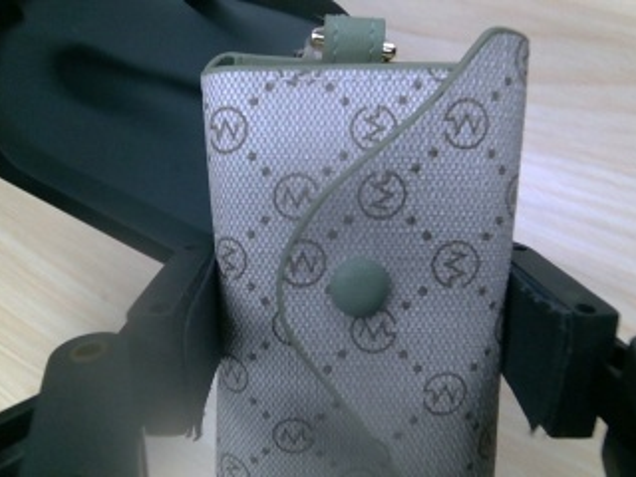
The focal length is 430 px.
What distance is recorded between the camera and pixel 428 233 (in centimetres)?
7.2

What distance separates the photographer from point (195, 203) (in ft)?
0.801

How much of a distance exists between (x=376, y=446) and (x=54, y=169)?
0.913 feet

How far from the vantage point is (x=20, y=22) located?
0.932ft

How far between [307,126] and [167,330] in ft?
0.128

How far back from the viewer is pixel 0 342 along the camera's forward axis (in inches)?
11.05

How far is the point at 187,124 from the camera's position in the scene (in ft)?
0.810

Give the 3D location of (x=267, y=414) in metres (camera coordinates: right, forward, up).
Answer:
(-0.010, 0.081, -0.033)

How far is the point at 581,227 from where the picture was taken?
195 mm

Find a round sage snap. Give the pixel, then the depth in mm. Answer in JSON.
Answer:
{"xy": [360, 289], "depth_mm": 74}

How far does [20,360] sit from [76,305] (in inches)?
2.28

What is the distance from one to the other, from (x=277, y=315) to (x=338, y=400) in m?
0.019

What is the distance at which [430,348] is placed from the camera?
0.250ft

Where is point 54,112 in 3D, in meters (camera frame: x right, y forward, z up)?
(-0.170, 0.275, 0.082)

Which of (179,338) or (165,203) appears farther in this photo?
(165,203)

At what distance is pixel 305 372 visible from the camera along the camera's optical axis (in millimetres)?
78

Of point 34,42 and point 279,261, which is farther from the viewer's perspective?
point 34,42

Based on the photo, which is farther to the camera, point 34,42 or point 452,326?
point 34,42
